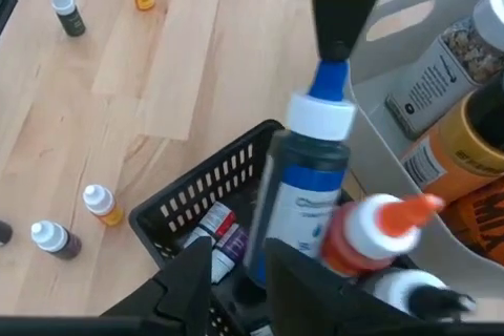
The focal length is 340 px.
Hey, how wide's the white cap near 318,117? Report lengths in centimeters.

1.5 cm

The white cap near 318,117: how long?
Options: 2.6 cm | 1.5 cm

2.6 cm

